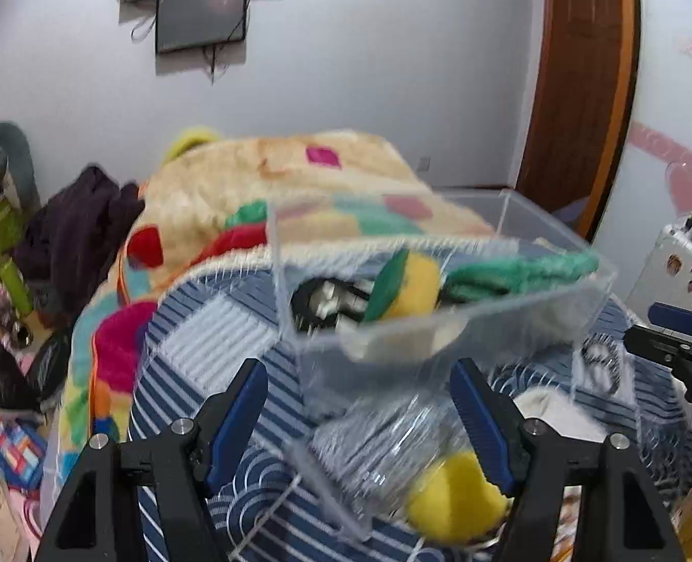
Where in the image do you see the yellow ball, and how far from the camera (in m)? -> <455, 495>, 0.11 metres
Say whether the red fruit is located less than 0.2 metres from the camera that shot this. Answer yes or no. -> Not found
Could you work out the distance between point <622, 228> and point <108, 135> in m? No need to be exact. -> 2.30 metres
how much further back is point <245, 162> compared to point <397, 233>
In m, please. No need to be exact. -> 0.29 metres
